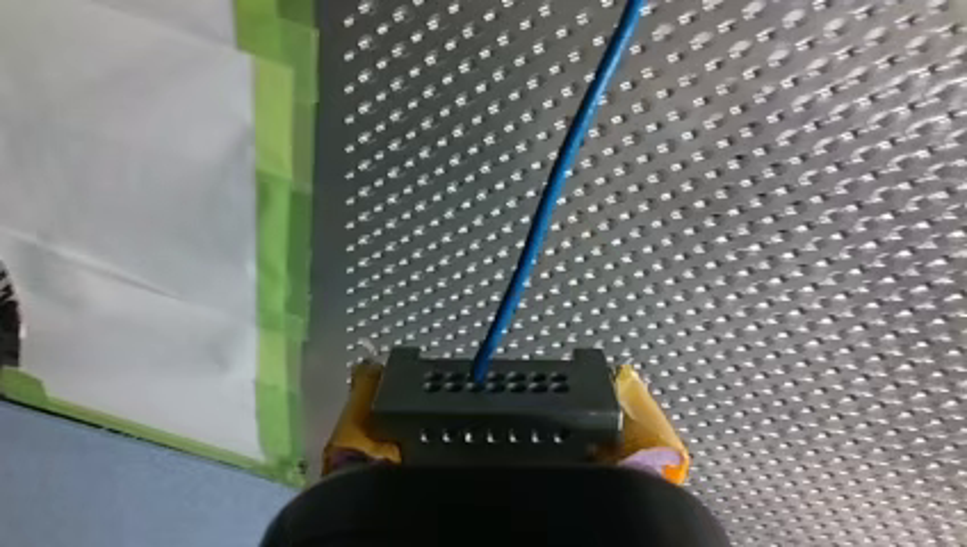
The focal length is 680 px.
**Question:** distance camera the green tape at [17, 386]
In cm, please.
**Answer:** 73cm

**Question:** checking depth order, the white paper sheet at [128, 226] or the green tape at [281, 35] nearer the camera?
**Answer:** the green tape

